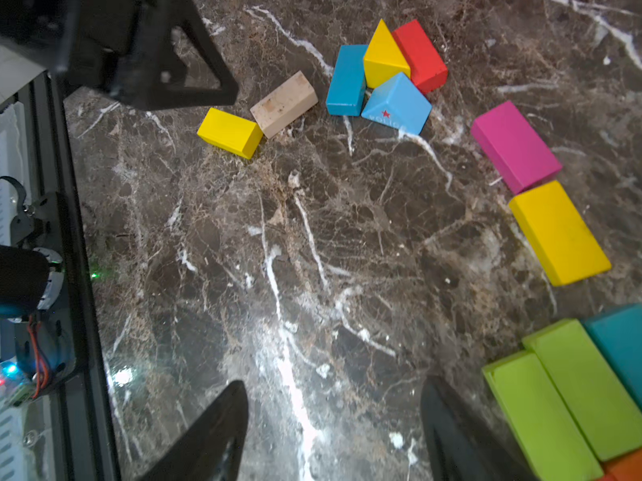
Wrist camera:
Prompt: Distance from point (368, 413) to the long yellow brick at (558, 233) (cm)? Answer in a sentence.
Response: The long yellow brick at (558, 233) and point (368, 413) are 16.7 centimetres apart.

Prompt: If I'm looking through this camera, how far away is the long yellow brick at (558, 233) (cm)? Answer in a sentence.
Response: From the lens, the long yellow brick at (558, 233) is about 16.3 centimetres away.

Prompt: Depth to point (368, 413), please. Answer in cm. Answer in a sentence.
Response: The photo places point (368, 413) at a depth of 18.5 centimetres.

